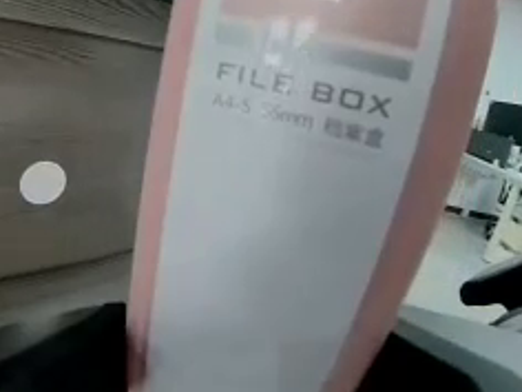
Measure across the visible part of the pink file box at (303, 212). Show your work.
Real span ≈ 7.0 cm
Opposite edges: (144, 176), (426, 241)
Apparent span = √((426 - 144)² + (241 - 176)²) = 289 px
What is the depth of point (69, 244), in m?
0.373
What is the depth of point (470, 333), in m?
0.072
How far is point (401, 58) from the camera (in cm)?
6.3
